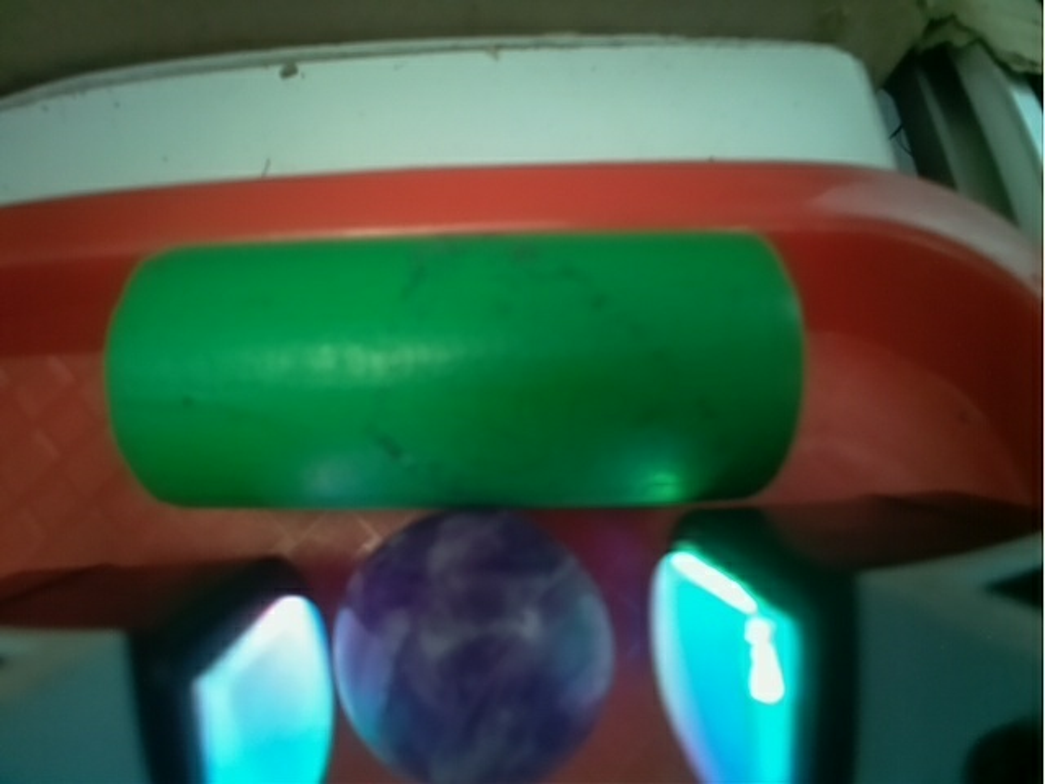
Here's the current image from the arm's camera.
**Find the true width of the green cylinder at (575, 368). I need it in mm. Digits only.**
25

**So how far away from us is the green cylinder at (575, 368) in this picture? I need it in mm. Digits only.**
45

**Before I go further, how long is the green cylinder at (575, 368)? I need it in mm. Digits only.**
59

